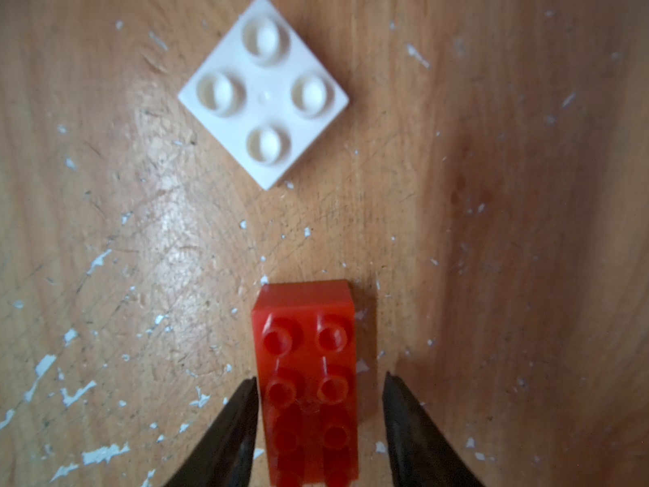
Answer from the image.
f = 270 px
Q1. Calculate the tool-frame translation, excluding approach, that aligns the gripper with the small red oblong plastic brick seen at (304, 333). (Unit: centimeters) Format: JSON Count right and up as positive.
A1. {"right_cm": -0.6, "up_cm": 2.6}

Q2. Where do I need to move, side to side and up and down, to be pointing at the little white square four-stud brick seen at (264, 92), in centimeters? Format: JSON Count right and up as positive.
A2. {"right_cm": -1.6, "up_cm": 8.8}

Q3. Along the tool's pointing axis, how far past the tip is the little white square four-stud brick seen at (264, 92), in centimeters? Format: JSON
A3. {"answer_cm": 1.6}

